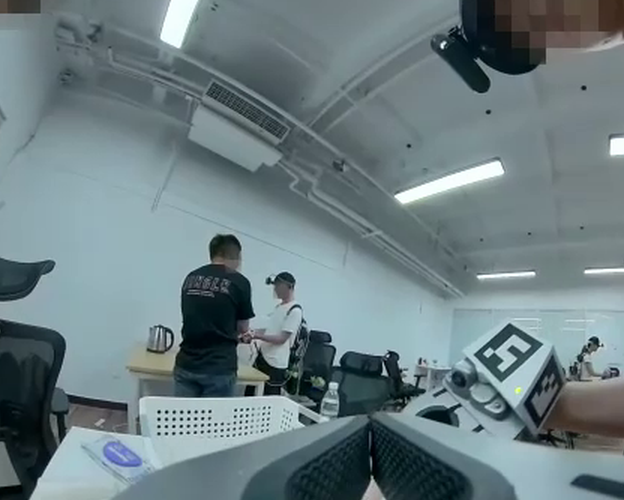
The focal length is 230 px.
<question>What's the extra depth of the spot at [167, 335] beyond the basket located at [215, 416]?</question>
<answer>Approximately 135 centimeters.</answer>
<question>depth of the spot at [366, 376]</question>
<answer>Approximately 148 centimeters.</answer>
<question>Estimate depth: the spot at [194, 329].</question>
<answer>Approximately 121 centimeters.</answer>
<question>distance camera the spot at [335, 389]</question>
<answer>Approximately 72 centimeters.</answer>
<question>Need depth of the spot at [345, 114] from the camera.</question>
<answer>Approximately 240 centimeters.</answer>
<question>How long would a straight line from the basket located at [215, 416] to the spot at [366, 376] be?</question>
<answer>Approximately 135 centimeters.</answer>
